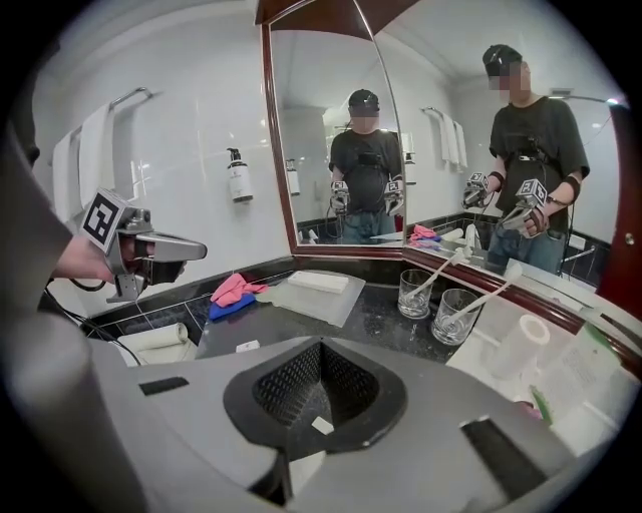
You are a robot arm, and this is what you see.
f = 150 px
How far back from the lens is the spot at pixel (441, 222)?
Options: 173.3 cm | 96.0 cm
96.0 cm
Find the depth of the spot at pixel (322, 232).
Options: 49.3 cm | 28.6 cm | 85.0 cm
49.3 cm
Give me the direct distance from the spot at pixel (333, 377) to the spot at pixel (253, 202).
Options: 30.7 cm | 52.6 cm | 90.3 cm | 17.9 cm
52.6 cm
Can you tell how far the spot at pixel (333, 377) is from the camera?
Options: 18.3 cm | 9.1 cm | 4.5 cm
9.1 cm
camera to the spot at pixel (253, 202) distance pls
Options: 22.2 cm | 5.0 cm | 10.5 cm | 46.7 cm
46.7 cm
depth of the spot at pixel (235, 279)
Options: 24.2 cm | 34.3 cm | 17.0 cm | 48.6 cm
48.6 cm
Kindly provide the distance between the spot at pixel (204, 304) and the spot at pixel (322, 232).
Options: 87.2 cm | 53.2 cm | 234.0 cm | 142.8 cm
53.2 cm
